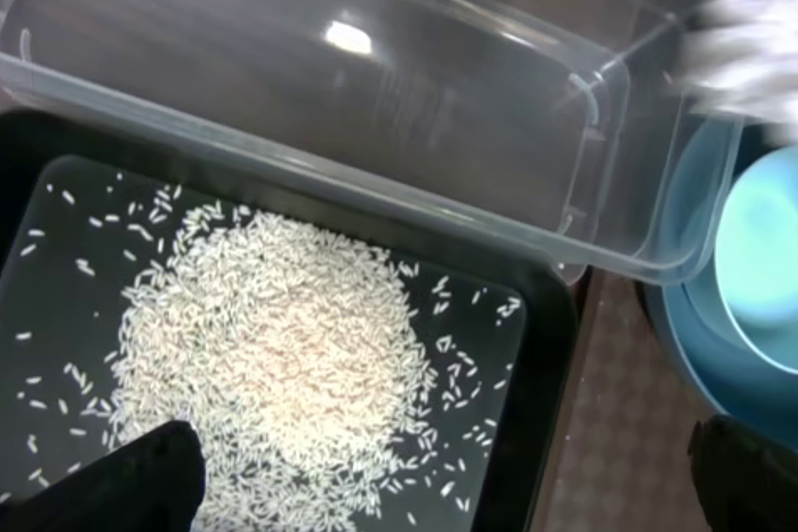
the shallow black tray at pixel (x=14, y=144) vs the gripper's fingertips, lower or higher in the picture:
higher
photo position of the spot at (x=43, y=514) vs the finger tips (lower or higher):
lower
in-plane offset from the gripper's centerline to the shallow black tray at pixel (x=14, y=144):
19cm to the left and 1cm up
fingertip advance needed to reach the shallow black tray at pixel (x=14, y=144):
16cm
